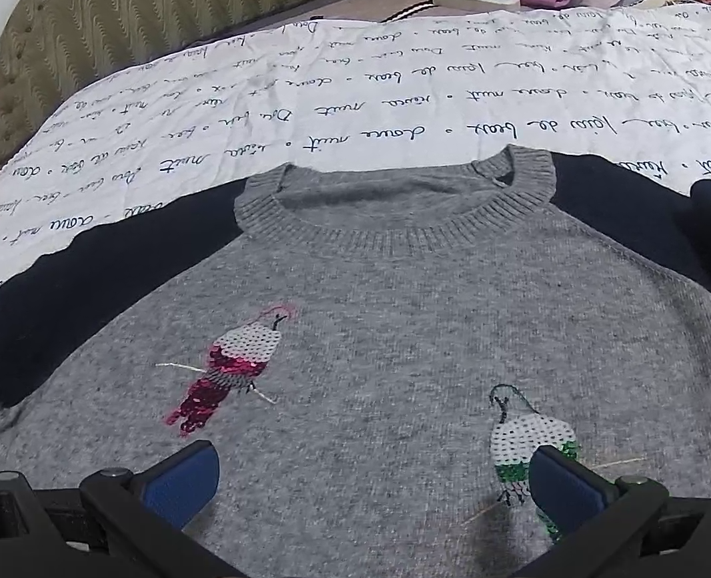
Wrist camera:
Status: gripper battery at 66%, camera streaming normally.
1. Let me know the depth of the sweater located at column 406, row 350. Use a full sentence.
Along the camera's viewing axis, the sweater located at column 406, row 350 is 8.8 in out.
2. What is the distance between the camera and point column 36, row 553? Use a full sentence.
Point column 36, row 553 has a depth from the camera of 2.3 in.
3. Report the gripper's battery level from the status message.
The gripper battery is at 66%.
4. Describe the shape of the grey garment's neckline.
The neckline is rounded, like a wide oval.
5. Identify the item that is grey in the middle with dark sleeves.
It is a knitted sweater.
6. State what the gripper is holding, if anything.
The gripper isn't holding anything; its jaws are open above the clothing.
